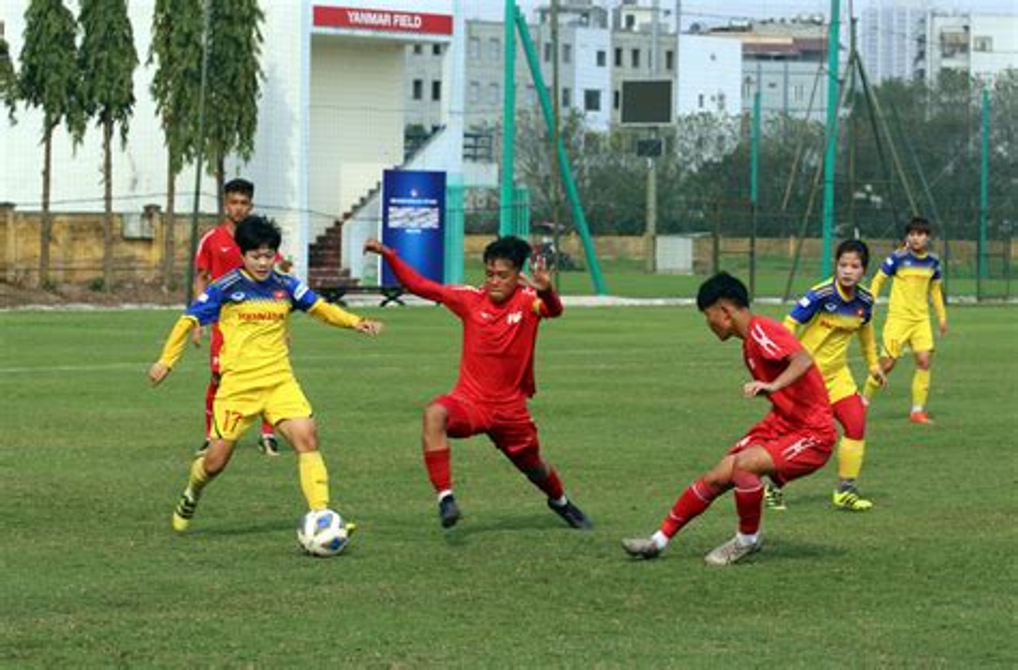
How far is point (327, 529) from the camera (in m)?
11.73
